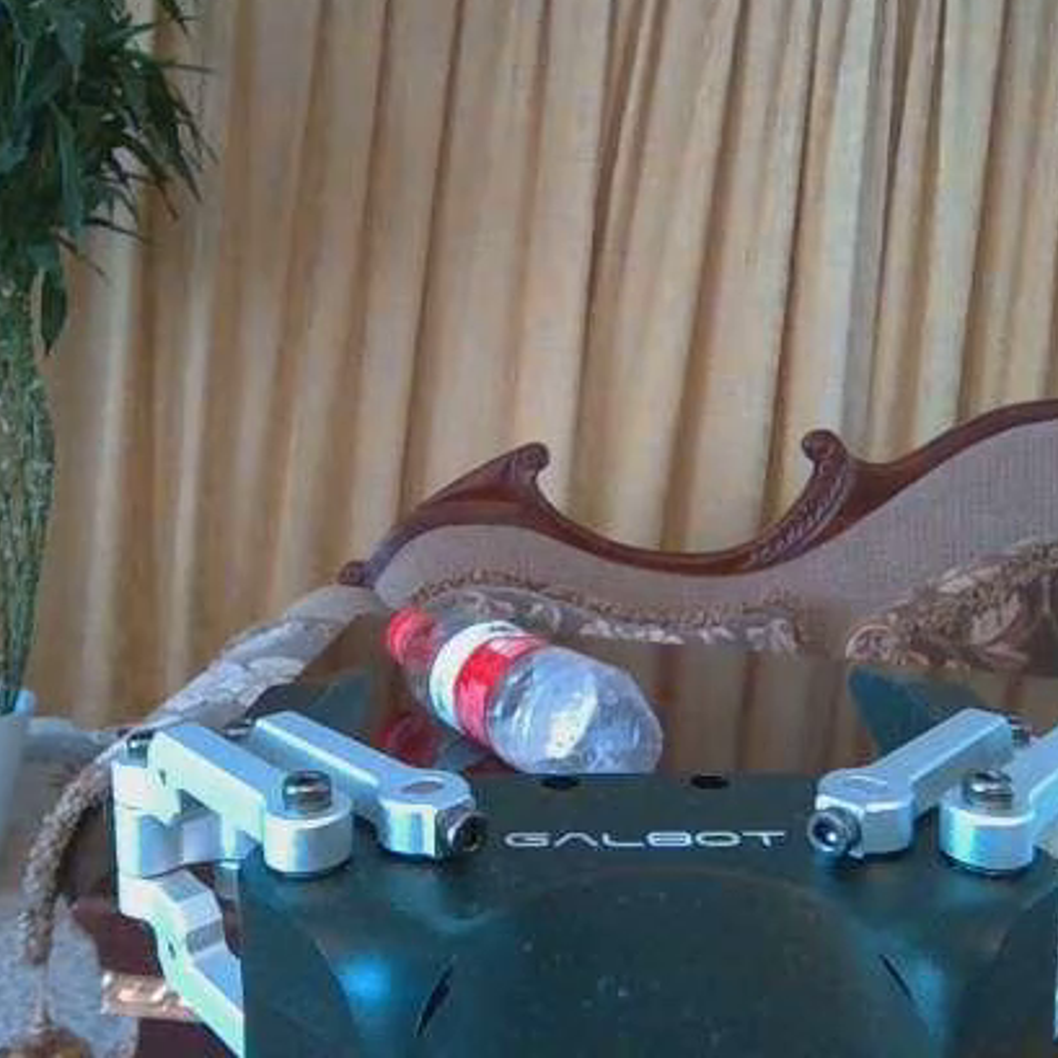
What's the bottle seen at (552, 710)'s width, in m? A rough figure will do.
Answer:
The bottle seen at (552, 710): about 0.06m.
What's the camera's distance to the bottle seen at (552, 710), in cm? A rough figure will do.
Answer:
47cm from the camera.
